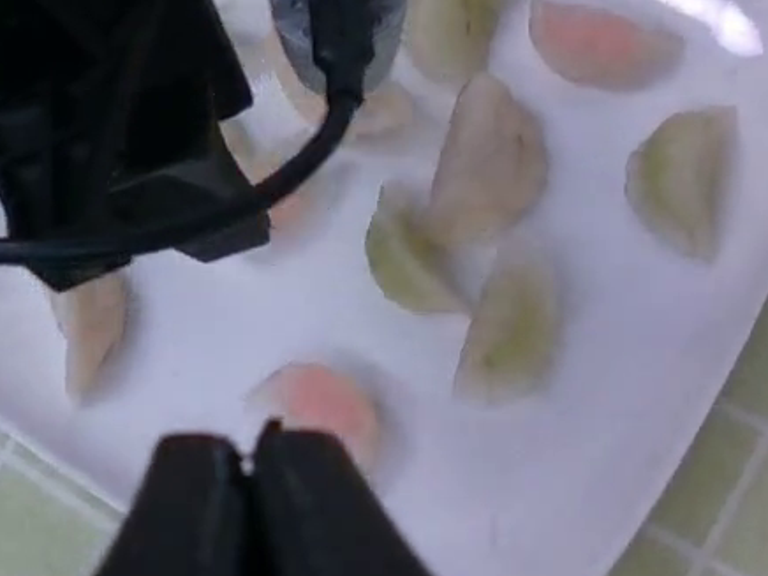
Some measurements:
Could you tell me the width of the whitish dumpling seen at (679, 164)? approx. 0.028 m
What is the maximum extent of the whitish dumpling seen at (679, 164)? approx. 0.041 m
